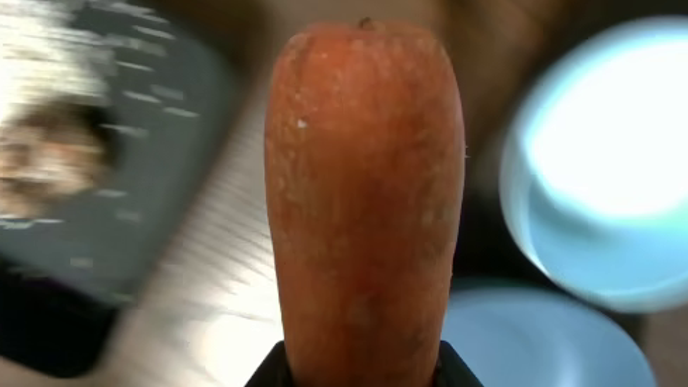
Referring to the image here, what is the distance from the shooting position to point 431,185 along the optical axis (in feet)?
0.198

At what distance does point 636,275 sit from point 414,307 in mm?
198

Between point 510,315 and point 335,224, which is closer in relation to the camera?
point 335,224

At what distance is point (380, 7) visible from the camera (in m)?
0.212

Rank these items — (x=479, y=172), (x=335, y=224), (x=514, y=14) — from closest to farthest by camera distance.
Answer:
(x=335, y=224), (x=514, y=14), (x=479, y=172)

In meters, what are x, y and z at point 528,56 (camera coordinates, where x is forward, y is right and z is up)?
(0.217, 0.089, 0.066)

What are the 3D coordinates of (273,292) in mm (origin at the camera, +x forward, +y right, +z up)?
(261, -40, -56)

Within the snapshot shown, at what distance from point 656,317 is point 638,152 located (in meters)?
0.106

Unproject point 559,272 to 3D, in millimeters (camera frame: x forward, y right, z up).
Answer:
(207, 100, -37)

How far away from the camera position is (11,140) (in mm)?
212

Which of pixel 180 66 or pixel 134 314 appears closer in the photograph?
pixel 180 66

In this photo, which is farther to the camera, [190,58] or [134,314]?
[134,314]

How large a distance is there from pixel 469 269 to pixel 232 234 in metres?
0.132

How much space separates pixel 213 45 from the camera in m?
0.219

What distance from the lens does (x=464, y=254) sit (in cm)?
25.0

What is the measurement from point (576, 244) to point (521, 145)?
0.216 feet

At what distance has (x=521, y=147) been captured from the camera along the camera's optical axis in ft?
0.681

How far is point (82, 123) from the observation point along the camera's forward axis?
220mm

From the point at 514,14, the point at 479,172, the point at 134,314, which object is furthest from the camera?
the point at 134,314

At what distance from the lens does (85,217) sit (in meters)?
0.245

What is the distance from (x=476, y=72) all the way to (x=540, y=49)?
0.106 ft

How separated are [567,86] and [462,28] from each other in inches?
2.25

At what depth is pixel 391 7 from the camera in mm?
212
